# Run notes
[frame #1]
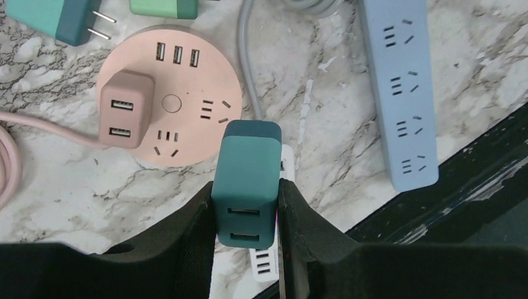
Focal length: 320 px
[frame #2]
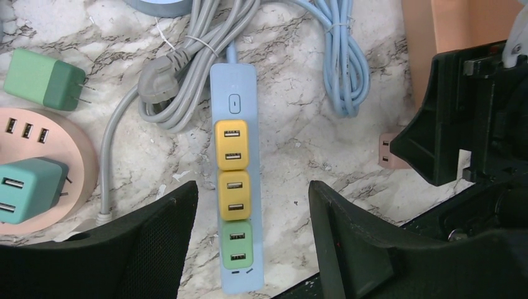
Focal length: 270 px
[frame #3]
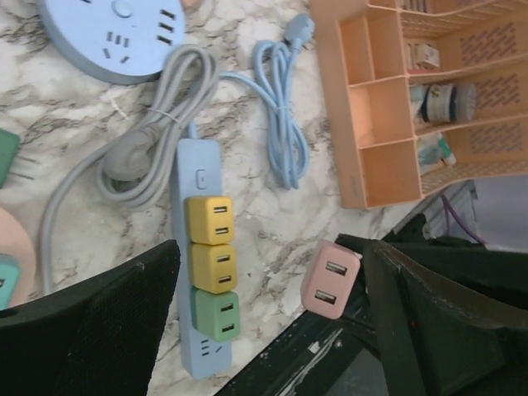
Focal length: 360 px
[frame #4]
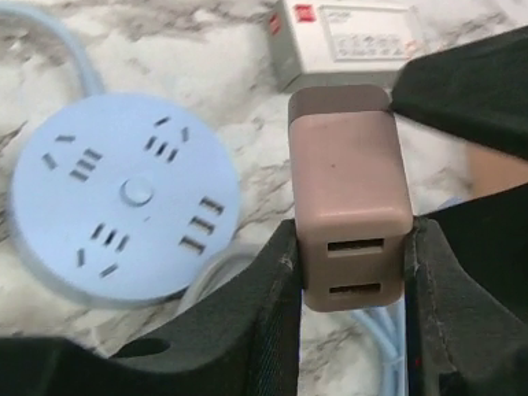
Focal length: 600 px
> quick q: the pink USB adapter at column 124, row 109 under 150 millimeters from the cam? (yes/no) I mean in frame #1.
No
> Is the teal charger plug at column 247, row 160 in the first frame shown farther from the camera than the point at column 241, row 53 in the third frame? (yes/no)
No
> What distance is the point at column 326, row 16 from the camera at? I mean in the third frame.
Around 445 millimeters
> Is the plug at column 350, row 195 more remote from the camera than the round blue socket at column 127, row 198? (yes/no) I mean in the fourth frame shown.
No
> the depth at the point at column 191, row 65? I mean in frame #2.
Around 244 millimeters
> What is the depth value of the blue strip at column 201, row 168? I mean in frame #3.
Around 344 millimeters
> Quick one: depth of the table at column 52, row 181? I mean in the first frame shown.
Around 281 millimeters
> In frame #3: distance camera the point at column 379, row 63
Around 459 millimeters
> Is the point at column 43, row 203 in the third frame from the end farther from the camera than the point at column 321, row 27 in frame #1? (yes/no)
No
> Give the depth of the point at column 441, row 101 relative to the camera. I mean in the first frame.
Around 314 millimeters
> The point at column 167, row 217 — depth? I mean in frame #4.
Around 319 millimeters
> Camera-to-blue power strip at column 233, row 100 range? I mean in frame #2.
Around 254 millimeters
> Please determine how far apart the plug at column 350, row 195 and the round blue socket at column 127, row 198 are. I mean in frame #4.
Around 202 millimeters
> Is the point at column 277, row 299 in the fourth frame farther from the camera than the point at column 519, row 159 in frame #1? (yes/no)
No
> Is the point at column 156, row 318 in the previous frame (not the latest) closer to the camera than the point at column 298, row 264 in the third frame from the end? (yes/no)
Yes
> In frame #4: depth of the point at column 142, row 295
Around 304 millimeters
